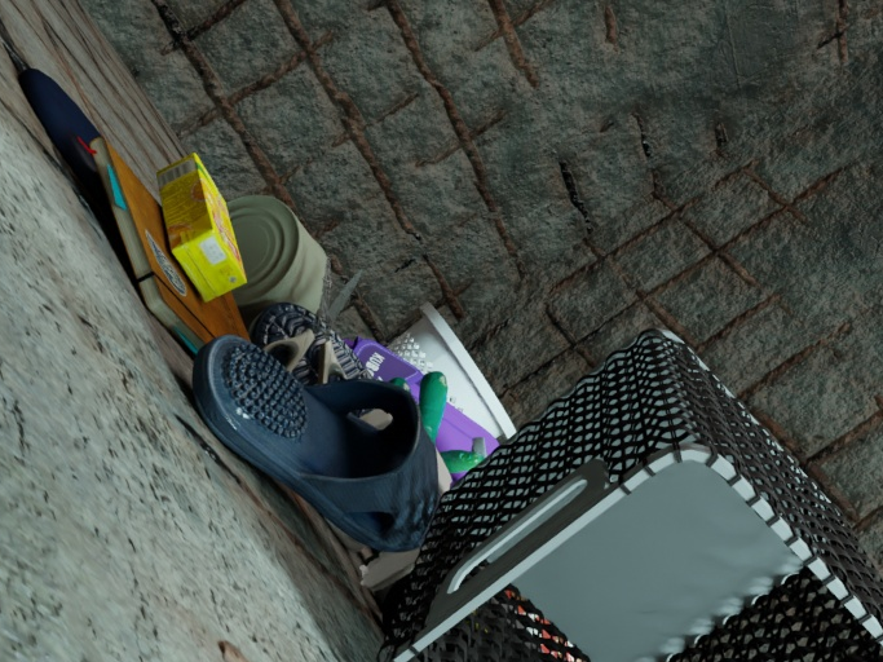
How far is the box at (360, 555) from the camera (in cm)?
98.3
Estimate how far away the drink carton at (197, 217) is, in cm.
96.7
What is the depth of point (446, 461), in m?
1.054
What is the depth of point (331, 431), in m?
0.788
